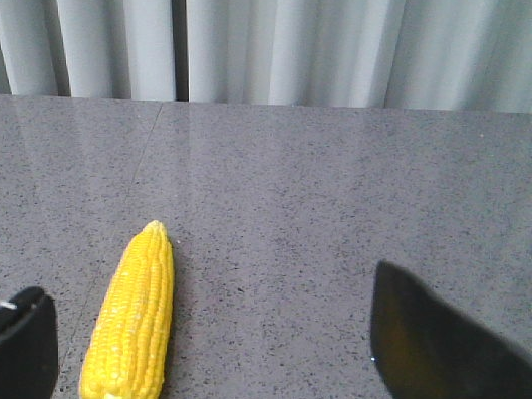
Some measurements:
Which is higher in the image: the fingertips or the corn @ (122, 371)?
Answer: The fingertips
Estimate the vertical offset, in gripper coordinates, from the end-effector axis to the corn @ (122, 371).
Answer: Down 13.5 cm
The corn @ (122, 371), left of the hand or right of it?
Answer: Left
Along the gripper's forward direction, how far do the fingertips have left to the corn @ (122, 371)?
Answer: Around 13.7 cm
